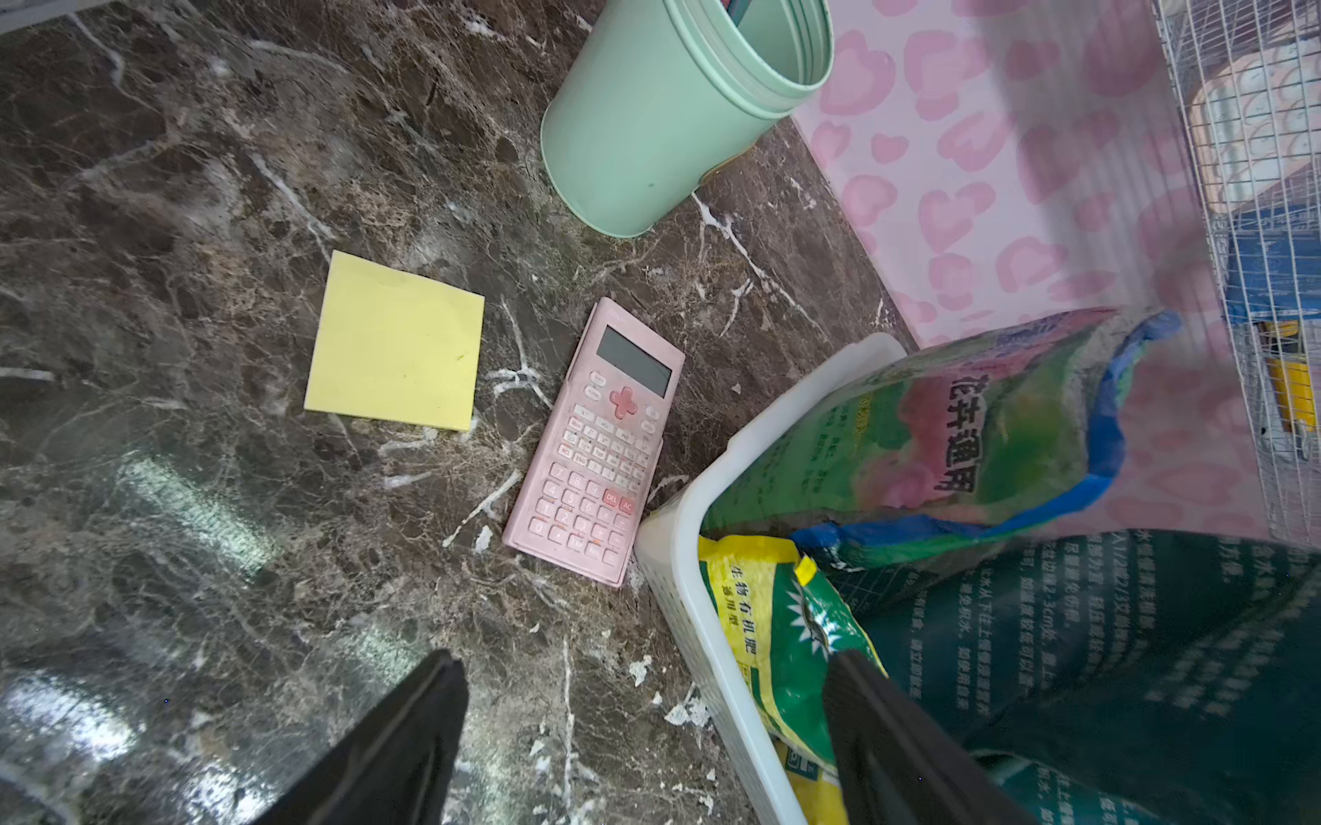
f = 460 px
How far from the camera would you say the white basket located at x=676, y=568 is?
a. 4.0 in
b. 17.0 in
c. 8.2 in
c
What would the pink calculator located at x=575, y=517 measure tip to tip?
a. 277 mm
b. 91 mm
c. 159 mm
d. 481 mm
c
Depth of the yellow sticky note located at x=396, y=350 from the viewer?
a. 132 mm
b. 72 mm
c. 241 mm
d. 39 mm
c
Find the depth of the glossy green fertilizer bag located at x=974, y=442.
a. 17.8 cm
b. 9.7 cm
a
